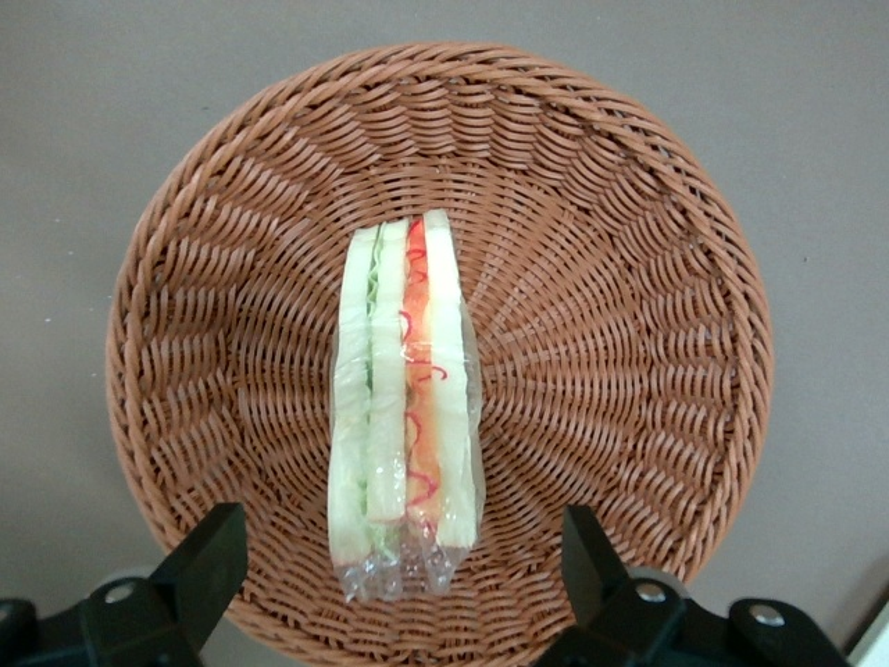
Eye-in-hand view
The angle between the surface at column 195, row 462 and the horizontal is 62 deg.
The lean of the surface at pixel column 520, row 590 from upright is 30 deg.
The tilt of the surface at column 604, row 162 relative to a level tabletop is 64 deg.
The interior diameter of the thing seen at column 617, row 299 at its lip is 265 mm.
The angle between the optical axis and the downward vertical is 8 deg.
